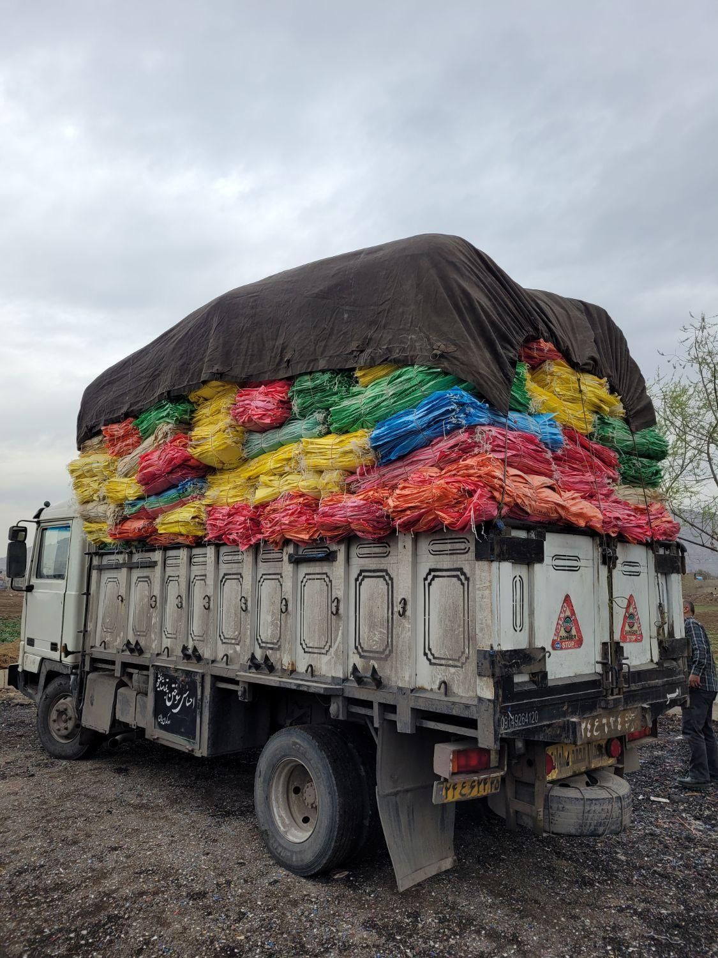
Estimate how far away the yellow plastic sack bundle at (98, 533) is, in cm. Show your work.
Opposite edges: (82, 528), (108, 528)
Physical span ≈ 28.0 cm
Span in the image = 108 − 82 = 26 px
Focal length ≈ 650 px
Distance from the camera = focal length × physical span / span in the image = 650 × 28.0 / 26 = 700.0 cm
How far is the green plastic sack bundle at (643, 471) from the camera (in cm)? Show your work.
Opposite edges: (618, 468), (662, 475)
Physical span ≈ 35.1 cm
Span in the image = √((662 − 618)² + (475 − 468)²) = 45 px
Distance from the camera = focal length × physical span / span in the image = 650 × 35.1 / 45 = 507.0 cm
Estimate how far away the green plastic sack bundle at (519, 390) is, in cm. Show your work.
Opposite edges: (525, 363), (518, 412)
Physical span ≈ 32.4 cm
Span in the image = √((525 − 518)² + (412 − 363)²) = 49 px
Distance from the camera = focal length × physical span / span in the image = 650 × 32.4 / 49 = 429.8 cm
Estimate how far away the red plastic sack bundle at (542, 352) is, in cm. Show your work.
Opposite edges: (519, 360), (559, 351)
Physical span ≈ 29.3 cm
Span in the image = √((559 − 519)² + (360 − 351)²) = 41 px
Distance from the camera = focal length × physical span / span in the image = 650 × 29.3 / 41 = 464.5 cm
